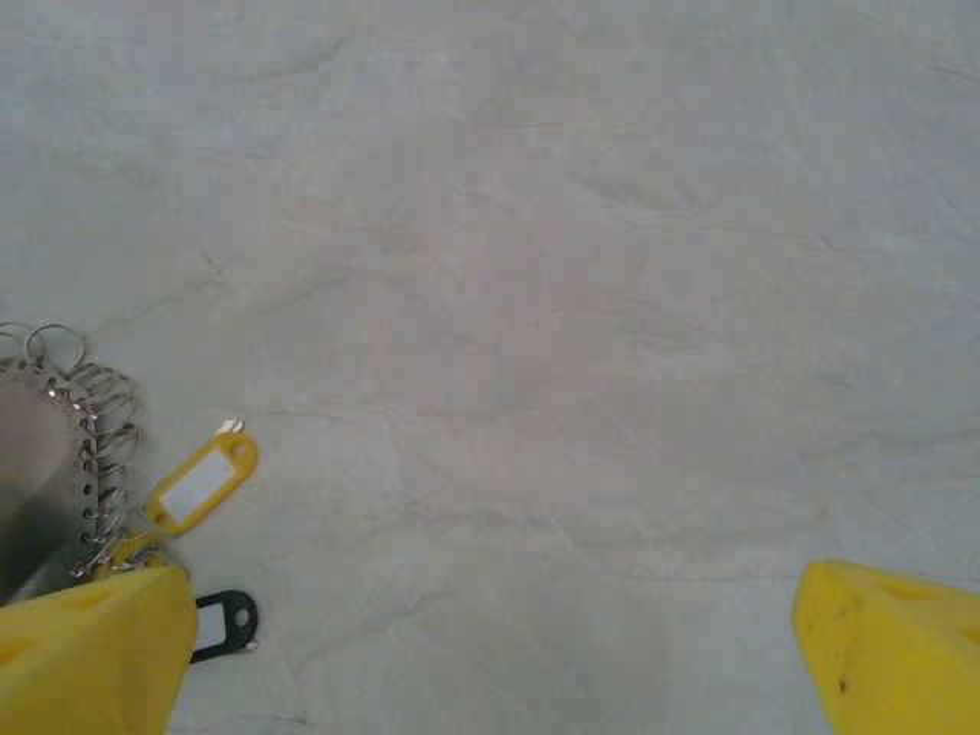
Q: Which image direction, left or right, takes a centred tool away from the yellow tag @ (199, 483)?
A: Right.
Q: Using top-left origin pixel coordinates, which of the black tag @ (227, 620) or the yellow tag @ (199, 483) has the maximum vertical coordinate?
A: The black tag.
